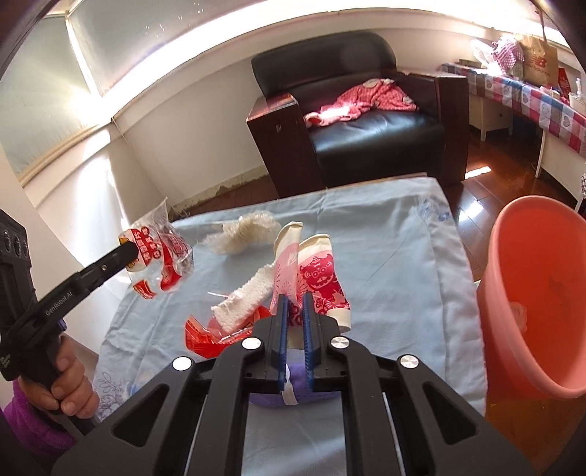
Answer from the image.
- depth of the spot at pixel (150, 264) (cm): 17.4
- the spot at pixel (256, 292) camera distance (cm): 22.4
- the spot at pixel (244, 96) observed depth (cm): 114.7
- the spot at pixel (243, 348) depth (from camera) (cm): 7.5
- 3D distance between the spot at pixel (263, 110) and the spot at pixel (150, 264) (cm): 72.6
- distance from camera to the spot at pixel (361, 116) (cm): 84.7
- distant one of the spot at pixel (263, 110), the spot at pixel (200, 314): spot at pixel (263, 110)
